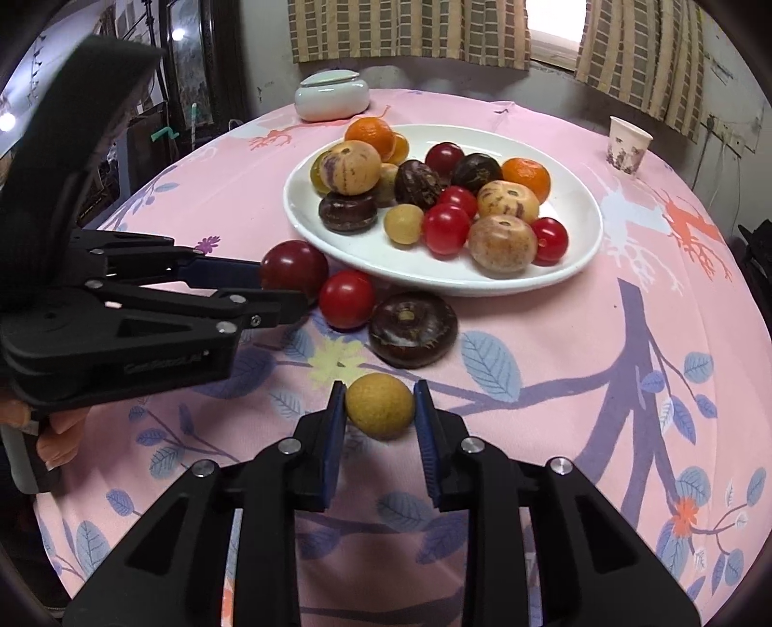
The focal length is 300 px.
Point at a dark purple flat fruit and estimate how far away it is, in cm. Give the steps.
Pixel: (413, 328)
Edges: (368, 330), (458, 330)
Span in the image = 458 - 368 = 90 px
True span ≈ 4.3 cm
Depth = focal length * true span / span in the image = 300 * 4.3 / 90 = 14.3 cm
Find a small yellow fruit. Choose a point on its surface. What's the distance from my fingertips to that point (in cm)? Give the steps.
Where the fingertips would meet: pixel (384, 397), depth ≈ 12.9 cm
Small yellow fruit: pixel (380, 405), depth ≈ 10.9 cm
Ahead = object depth - fingertip depth = 10.9 - 12.9 = -2.0 cm
Right of the fingertips ≈ -0.2 cm
Down from the fingertips ≈ -0.2 cm
Distance = sqrt(ahead^2 + right^2 + down^2) = sqrt((-2.0)^2 + (-0.2)^2 + (-0.2)^2) = 2.0 cm
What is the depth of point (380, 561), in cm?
8.9
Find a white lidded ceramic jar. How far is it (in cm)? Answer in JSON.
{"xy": [332, 94], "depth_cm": 39.3}
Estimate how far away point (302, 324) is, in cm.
16.7
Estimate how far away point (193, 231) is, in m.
0.240
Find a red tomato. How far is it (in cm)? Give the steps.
Pixel: (346, 299)
Edges: (334, 329), (359, 271)
Span in the image = sqrt((359 - 334)^2 + (329 - 271)^2) = 63 px
True span ≈ 3.3 cm
Depth = focal length * true span / span in the image = 300 * 3.3 / 63 = 15.7 cm
